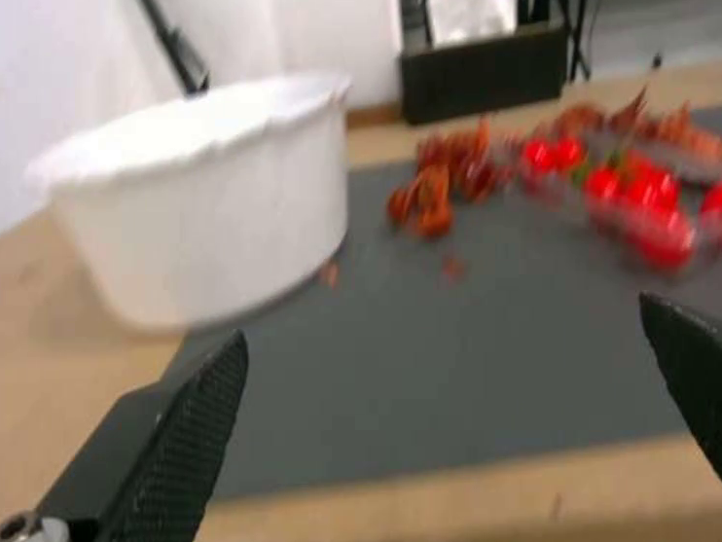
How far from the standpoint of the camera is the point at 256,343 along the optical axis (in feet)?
0.962

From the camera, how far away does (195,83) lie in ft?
2.064

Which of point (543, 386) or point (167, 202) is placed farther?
point (167, 202)

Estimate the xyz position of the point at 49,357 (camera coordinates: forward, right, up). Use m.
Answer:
(0.335, -0.211, -0.044)

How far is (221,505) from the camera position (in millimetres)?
203

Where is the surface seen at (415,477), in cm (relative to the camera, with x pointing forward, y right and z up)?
(19.0, 2.2, -6.3)

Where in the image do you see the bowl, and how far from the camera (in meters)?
(198, 195), 0.275 meters

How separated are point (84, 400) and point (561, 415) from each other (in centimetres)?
26.5

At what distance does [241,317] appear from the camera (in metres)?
0.322

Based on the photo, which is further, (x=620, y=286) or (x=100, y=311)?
(x=100, y=311)

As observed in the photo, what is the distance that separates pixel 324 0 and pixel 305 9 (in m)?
0.031

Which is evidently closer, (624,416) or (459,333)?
(624,416)

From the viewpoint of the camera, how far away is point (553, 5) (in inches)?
78.53

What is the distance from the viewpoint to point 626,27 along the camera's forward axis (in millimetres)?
2541

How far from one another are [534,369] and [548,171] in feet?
0.630

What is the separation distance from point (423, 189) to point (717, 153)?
0.225 metres

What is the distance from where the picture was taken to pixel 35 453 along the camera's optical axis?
257 millimetres

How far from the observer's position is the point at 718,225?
24.3cm
